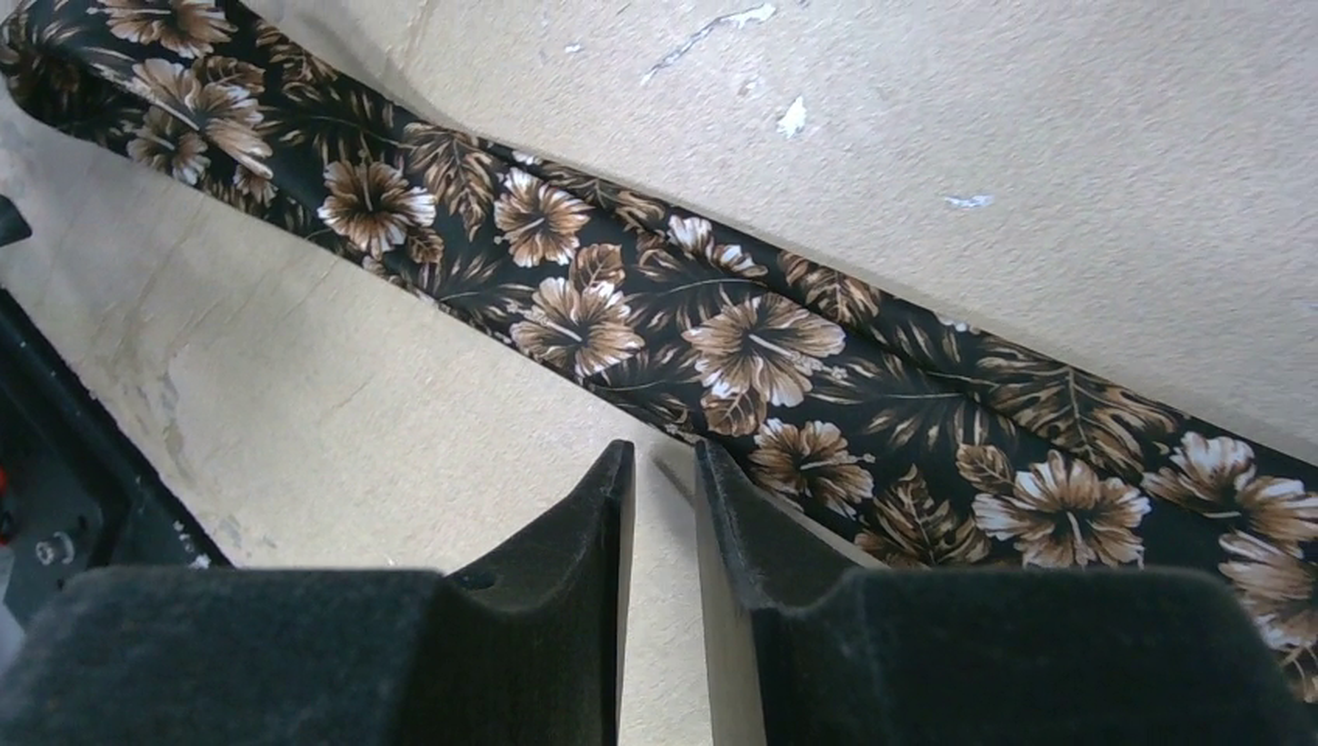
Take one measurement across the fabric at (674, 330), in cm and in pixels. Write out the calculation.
True size ≈ 4.4 cm
Edges: (637, 417), (720, 226)
Size in pixels = sqrt((720 - 637)^2 + (417 - 226)^2) = 208 px
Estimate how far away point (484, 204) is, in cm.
15.8
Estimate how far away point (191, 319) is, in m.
0.223
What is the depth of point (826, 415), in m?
0.130
